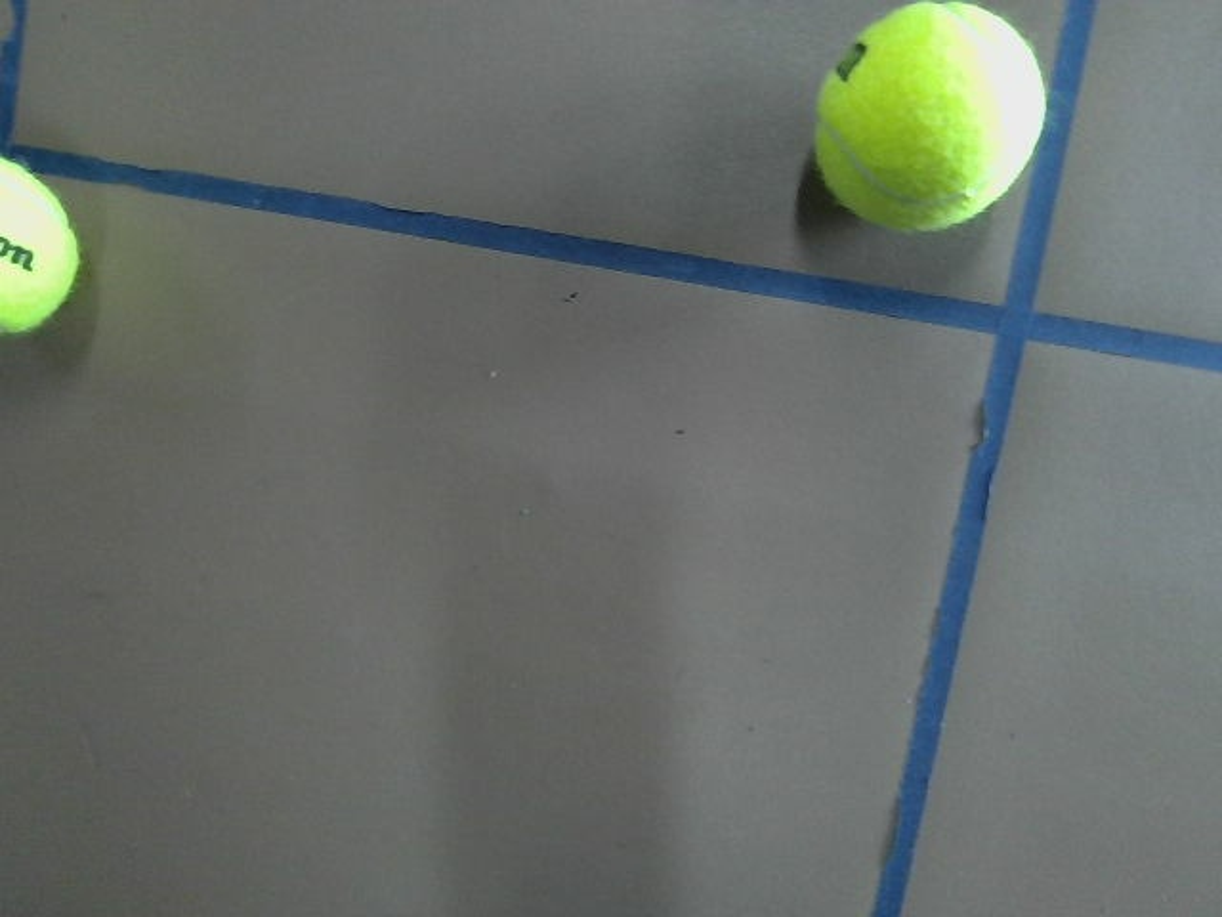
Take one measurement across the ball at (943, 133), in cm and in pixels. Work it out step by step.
True size: about 6.4 cm
Edge pixels: (854, 43), (1002, 192)
Size in pixels = sqrt((1002 - 854)^2 + (192 - 43)^2) = 210 px
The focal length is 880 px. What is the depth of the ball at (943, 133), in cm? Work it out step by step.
Depth = focal length * true size / size in pixels = 880 * 6.4 / 210 = 26.8 cm
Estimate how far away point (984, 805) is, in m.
0.327
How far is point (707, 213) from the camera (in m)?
0.325
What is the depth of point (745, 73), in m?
0.320
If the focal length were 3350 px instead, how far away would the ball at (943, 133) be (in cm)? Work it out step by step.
Depth = focal length * true size / size in pixels = 3350 * 6.4 / 210 = 102.1 cm
